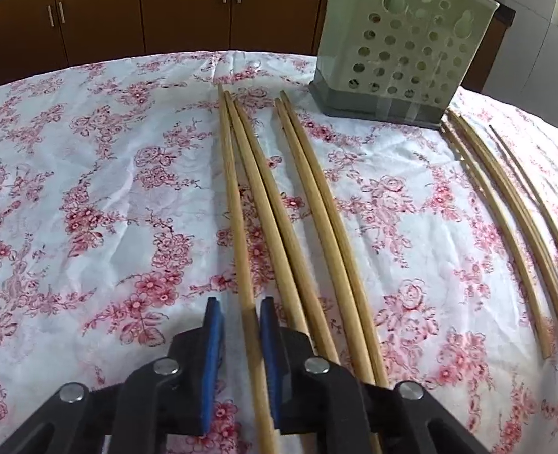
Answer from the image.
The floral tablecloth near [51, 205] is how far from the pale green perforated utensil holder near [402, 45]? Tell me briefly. Roughly 0.263 meters.
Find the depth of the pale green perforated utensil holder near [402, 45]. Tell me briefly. The depth is 0.190 meters.
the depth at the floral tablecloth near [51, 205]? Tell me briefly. It's about 0.145 meters away.
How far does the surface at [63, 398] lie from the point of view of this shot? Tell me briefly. Its depth is about 0.051 meters.
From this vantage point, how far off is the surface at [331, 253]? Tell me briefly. About 0.151 meters from the camera.
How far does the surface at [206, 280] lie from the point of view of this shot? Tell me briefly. I'd estimate 0.136 meters.
